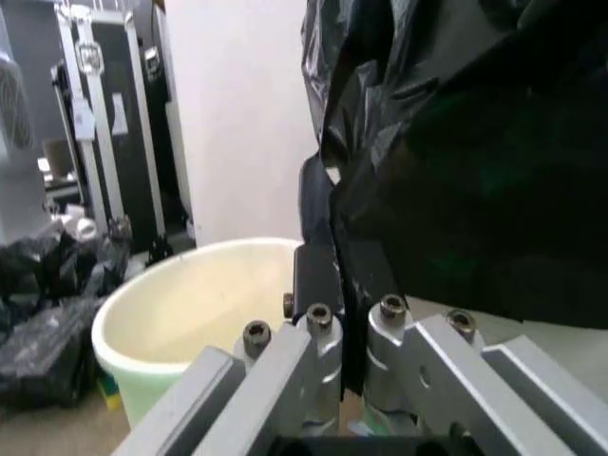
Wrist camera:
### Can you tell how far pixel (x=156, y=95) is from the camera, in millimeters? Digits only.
1472

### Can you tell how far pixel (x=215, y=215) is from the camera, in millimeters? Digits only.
790

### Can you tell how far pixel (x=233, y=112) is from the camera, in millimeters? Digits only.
678

